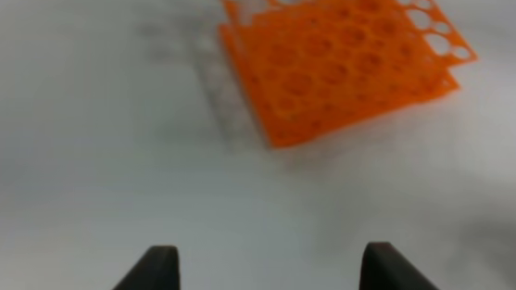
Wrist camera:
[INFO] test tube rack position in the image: x=345, y=52
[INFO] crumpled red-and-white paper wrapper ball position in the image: no crumpled red-and-white paper wrapper ball in view
